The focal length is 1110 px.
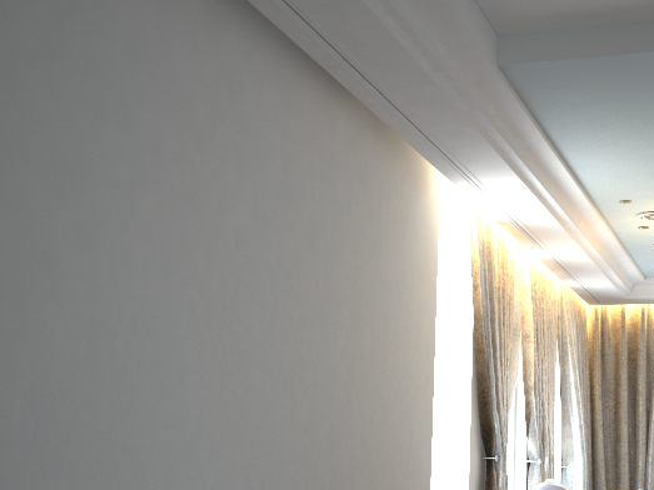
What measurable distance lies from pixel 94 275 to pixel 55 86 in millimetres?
939

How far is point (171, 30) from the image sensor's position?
253 inches

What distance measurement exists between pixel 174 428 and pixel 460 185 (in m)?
5.35

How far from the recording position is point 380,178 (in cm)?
955

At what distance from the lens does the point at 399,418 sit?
981cm

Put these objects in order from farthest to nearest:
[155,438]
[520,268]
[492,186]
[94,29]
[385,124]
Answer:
[520,268] > [492,186] > [385,124] > [155,438] > [94,29]

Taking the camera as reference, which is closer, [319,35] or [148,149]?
[148,149]

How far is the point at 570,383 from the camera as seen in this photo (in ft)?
53.7

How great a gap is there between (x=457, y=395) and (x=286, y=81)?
5364mm

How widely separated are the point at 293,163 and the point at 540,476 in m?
8.04

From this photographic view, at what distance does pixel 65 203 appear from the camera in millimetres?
5424

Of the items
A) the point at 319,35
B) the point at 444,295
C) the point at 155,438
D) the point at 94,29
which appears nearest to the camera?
the point at 94,29

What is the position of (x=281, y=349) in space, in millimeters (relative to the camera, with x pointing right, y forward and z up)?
(-307, 7605, -717)

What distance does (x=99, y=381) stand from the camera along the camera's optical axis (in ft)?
18.4

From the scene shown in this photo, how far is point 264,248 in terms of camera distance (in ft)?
24.3

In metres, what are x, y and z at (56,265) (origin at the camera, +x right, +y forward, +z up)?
(-1.28, 5.34, -0.10)

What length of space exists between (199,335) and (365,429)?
285 cm

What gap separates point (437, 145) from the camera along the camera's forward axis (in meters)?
9.59

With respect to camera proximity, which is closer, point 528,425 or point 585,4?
point 585,4

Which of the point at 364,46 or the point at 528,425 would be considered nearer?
the point at 364,46

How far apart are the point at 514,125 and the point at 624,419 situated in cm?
927

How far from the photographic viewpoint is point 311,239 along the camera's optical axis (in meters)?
8.15

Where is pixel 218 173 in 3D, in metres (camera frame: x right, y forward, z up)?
(-0.66, 6.86, 0.44)
